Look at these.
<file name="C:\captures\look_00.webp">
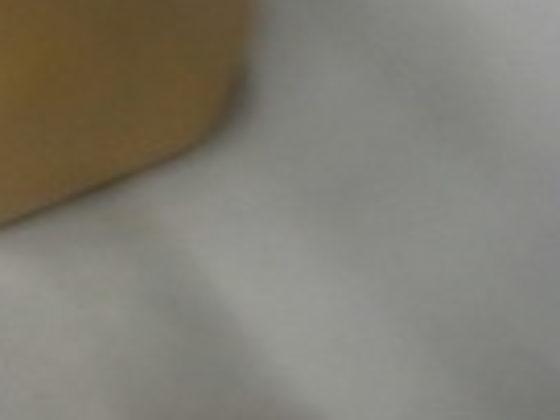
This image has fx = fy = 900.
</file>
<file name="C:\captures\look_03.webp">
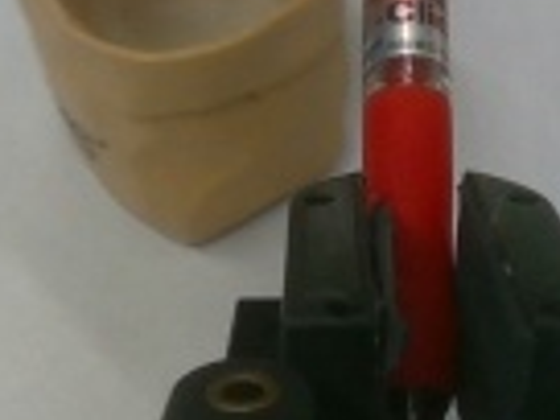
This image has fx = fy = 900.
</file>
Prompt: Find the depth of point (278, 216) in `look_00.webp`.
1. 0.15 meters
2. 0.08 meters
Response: 1

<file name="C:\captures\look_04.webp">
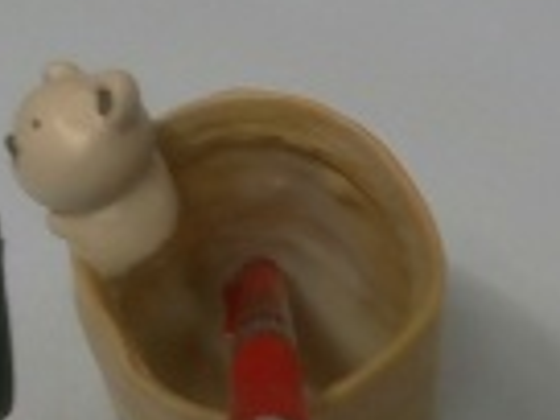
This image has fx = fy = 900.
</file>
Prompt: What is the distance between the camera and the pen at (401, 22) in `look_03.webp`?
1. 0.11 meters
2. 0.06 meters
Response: 1

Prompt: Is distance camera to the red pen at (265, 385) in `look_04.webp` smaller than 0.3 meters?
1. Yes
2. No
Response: 1

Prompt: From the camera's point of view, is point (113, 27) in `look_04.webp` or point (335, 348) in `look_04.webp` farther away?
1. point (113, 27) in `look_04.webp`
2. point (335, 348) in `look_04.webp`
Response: 1

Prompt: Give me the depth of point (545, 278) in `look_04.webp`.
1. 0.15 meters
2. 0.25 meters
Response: 2

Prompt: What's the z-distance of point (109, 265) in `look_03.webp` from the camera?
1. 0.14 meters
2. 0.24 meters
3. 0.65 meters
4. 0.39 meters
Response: 2

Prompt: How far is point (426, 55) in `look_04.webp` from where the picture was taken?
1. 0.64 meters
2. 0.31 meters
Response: 2

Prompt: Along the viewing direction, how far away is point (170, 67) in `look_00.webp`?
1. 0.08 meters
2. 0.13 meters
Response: 2

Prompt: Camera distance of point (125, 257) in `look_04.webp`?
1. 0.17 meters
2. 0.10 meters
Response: 1

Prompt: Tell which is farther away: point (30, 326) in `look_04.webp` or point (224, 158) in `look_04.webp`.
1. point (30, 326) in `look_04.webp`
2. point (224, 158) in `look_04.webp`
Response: 1

